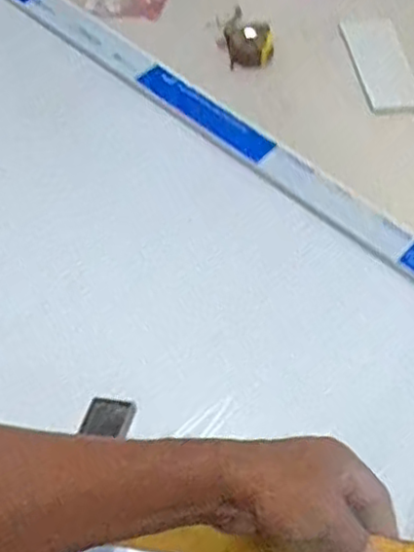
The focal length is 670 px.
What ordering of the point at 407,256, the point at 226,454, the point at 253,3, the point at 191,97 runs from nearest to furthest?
the point at 226,454, the point at 407,256, the point at 191,97, the point at 253,3

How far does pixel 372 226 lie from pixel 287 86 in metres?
0.296

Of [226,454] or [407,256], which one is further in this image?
[407,256]

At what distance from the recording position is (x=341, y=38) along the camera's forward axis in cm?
111.1

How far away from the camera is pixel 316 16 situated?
114.0 centimetres

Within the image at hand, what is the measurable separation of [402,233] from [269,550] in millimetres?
557

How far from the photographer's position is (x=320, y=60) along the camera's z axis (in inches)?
42.36

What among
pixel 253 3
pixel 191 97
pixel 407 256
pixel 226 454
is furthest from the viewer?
pixel 253 3

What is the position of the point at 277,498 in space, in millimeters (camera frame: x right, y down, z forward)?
(44, 139, 404)

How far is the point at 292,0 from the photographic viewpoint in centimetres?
116.8

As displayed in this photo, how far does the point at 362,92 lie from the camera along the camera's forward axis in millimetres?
1047

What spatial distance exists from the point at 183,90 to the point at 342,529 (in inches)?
29.30

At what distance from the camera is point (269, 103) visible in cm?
105.8

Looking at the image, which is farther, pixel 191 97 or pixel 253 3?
pixel 253 3

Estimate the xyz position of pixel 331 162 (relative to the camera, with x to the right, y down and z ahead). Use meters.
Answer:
(0.189, -0.171, 1.008)

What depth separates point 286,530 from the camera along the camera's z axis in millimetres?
409

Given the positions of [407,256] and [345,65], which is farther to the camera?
[345,65]

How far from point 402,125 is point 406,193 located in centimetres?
12.0

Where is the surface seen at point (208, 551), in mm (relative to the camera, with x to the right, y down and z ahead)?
(1, 204, 479)

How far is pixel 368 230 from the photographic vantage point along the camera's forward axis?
0.895 m

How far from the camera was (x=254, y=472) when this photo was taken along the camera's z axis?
402 millimetres

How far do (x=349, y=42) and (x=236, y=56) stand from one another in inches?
7.44

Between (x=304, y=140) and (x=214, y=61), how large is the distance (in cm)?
20.7
